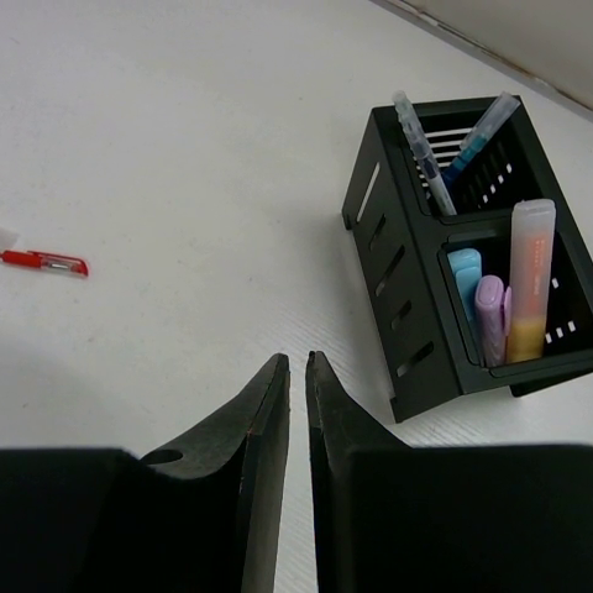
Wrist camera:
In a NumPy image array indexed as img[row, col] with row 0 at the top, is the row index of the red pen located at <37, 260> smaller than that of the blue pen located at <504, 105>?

No

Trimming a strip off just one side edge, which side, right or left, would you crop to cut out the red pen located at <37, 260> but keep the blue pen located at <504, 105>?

Left

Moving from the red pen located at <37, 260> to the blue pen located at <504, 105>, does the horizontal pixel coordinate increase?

Yes

